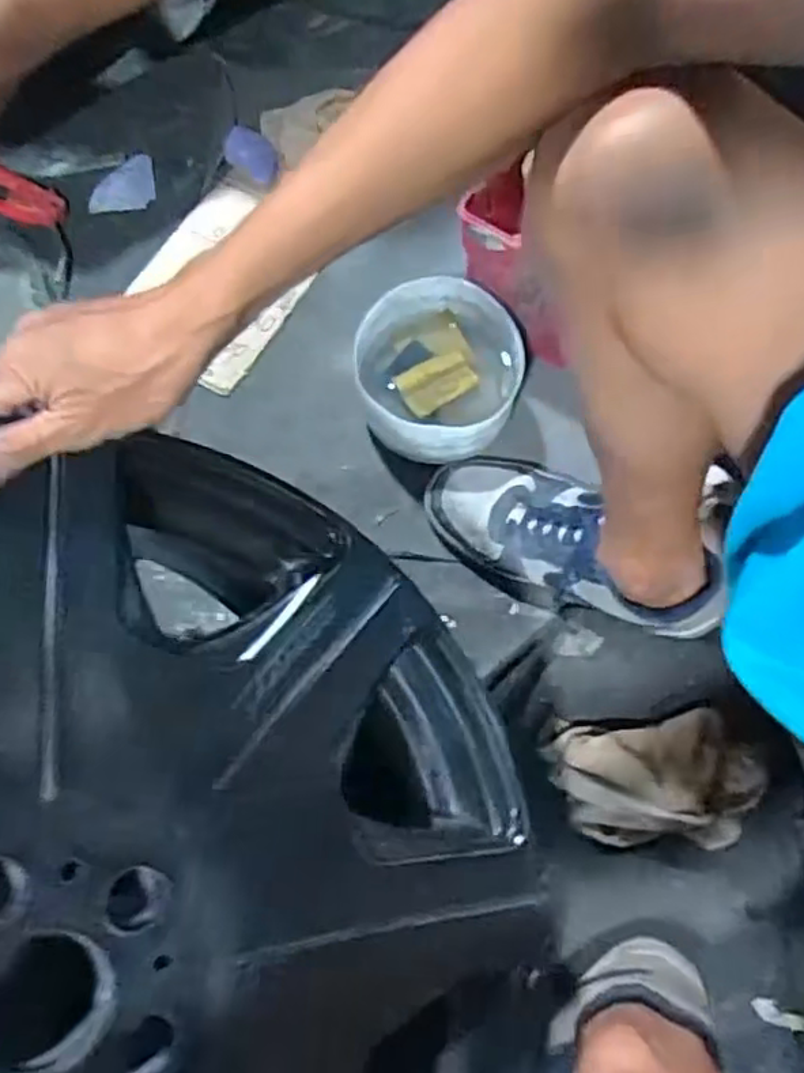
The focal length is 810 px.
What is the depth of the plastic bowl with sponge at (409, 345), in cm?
77.1
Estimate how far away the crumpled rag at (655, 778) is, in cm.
65.0
